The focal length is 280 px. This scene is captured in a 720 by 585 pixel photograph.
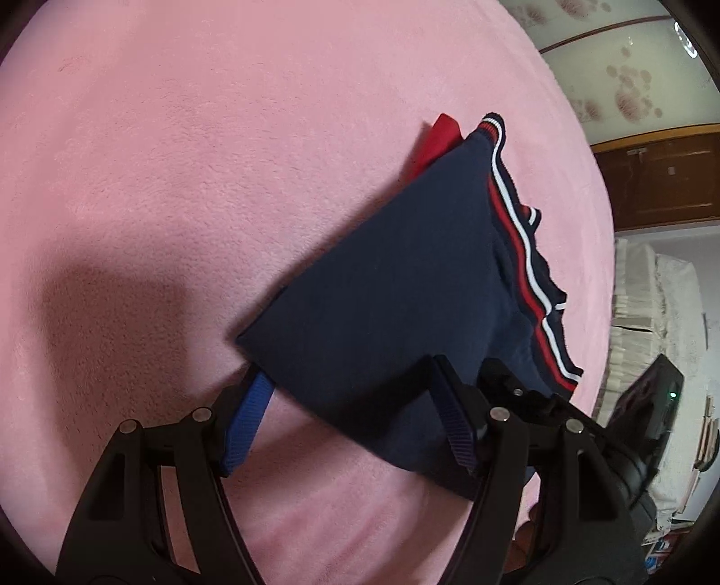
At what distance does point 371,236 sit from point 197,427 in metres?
0.106

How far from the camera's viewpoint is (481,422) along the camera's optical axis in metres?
0.071

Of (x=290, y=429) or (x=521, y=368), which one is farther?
(x=521, y=368)

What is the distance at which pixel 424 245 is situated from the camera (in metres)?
0.137

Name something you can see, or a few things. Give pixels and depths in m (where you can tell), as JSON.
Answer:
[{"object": "navy garment", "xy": [396, 288], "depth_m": 0.129}, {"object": "pink blanket", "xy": [180, 158]}]

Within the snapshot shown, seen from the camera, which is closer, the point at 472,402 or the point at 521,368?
the point at 472,402

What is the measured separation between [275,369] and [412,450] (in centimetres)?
9.2

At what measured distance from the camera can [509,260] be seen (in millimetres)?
175

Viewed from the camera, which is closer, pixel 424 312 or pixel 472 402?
pixel 472 402

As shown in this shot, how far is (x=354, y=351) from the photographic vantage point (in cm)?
12.0

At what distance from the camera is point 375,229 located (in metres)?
0.127

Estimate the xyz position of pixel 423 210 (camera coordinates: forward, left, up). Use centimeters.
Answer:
(13.8, -3.7, 4.3)

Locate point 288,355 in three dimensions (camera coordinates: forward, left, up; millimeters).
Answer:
(111, 28, -27)

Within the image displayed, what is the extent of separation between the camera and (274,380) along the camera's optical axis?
0.362 ft

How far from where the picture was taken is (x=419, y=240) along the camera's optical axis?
136 millimetres

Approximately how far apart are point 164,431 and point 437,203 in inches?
6.39

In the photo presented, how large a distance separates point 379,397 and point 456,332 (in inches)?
2.18

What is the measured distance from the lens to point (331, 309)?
0.385ft
